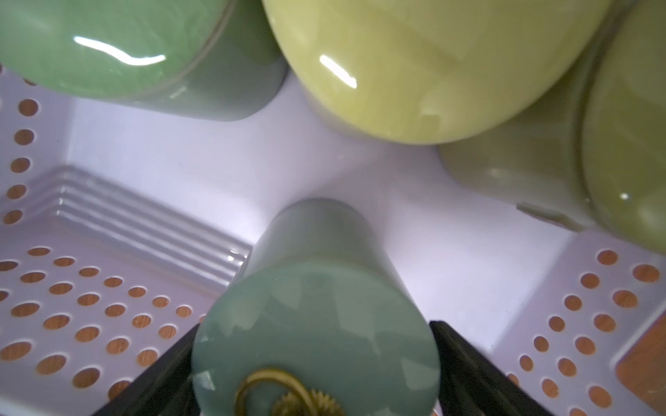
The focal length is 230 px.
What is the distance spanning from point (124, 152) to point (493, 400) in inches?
7.98

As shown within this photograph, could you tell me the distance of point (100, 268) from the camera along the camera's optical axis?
141 millimetres

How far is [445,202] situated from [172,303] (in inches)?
7.00

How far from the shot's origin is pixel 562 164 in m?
0.063

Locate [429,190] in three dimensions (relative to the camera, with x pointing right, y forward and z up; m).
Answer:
(0.066, 0.145, 0.009)

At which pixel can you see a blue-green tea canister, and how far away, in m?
[316, 288], 0.065 m

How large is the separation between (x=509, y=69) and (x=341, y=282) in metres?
0.063

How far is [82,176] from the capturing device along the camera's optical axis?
0.147 metres

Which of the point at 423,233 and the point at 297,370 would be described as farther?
the point at 423,233

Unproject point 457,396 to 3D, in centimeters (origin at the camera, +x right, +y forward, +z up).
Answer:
(4.6, 8.0, -6.1)

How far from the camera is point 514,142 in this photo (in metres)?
0.077

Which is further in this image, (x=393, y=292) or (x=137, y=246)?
(x=137, y=246)

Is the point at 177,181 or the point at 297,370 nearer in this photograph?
the point at 297,370

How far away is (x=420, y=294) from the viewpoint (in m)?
0.162

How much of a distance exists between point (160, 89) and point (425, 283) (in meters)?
0.169

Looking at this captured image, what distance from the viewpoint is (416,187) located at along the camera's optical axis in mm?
145

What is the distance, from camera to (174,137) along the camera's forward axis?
0.141 meters

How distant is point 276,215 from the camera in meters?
0.151
